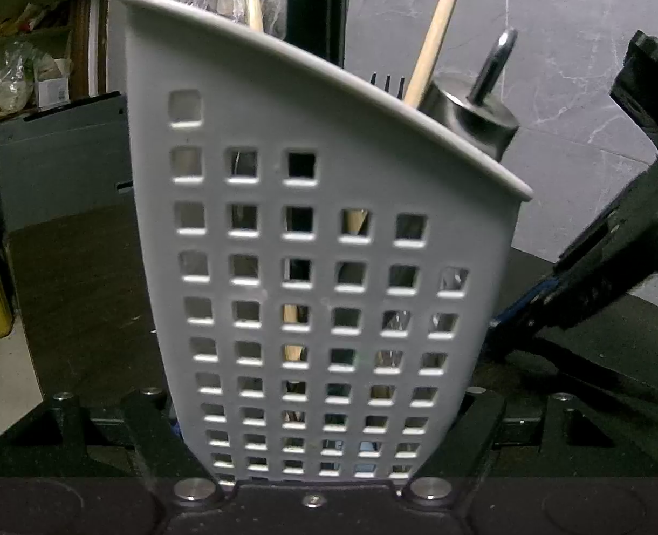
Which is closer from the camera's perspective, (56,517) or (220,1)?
(56,517)

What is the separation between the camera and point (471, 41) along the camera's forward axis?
410mm

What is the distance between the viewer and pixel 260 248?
0.231 ft

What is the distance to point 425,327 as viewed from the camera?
3.05 inches

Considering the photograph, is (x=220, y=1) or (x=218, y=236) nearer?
(x=218, y=236)

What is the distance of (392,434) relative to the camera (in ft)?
0.296

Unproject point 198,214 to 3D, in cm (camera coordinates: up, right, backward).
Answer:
(0.9, -2.3, -6.9)

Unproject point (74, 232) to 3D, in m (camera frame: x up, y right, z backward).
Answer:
(0.046, -0.325, -0.441)

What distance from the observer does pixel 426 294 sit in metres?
0.074

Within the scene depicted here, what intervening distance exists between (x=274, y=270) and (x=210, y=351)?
0.082 feet

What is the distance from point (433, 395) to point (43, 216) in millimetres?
1197

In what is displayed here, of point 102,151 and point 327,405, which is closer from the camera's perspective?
point 327,405

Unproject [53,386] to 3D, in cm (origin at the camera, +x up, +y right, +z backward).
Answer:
(-7.5, -17.4, -20.4)

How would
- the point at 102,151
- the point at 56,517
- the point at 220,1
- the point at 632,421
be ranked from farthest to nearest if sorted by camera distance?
the point at 102,151 → the point at 220,1 → the point at 632,421 → the point at 56,517

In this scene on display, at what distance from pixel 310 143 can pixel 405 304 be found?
3.4 cm

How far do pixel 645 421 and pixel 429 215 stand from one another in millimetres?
259

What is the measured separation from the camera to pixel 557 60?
0.347m

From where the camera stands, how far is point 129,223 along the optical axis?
1.574 ft

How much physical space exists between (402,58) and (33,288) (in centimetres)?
51.5

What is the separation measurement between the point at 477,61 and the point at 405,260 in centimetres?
45.4

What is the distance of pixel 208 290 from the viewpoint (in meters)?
0.074

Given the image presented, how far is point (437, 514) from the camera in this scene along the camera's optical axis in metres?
0.051

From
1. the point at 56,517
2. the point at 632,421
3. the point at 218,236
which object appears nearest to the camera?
the point at 56,517
